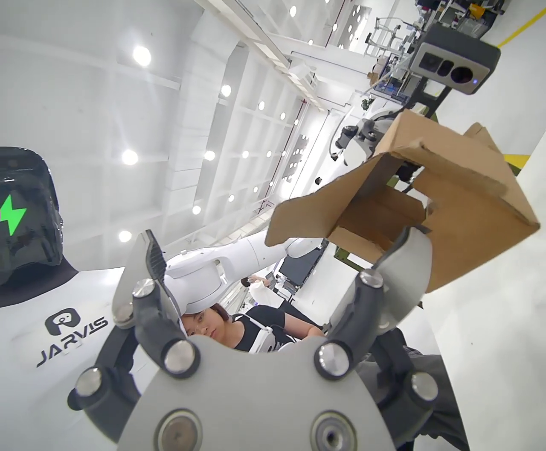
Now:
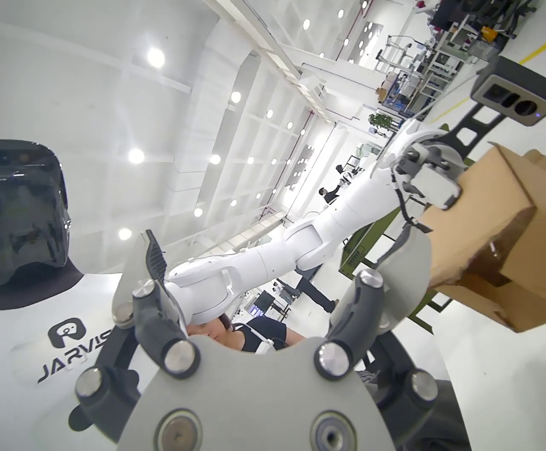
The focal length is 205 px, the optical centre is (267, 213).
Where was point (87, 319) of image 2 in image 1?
[81, 309]
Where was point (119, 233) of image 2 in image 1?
[119, 236]
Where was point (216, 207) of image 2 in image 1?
[214, 203]
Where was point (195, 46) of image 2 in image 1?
[180, 41]
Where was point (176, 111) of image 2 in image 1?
[167, 109]
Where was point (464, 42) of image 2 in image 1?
[452, 21]
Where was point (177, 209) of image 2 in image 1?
[175, 208]
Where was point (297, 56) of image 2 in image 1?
[285, 44]
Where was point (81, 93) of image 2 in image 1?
[69, 97]
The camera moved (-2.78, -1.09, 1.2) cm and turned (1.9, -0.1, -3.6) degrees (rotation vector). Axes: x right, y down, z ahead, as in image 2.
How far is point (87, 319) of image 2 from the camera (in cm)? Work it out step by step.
Match in image 1: (81, 309)
Lens distortion: too large to triangulate
Depth by eye: about 21.2 cm
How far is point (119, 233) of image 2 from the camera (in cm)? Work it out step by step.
Match in image 1: (119, 236)
Lens distortion: small
Without the rotation = (119, 236) rotated by (-1.9, 0.1, 3.6) degrees = (118, 234)
Shift in x = 118 - 119 = -1 px, too small to triangulate
Depth by eye: about 396.6 cm
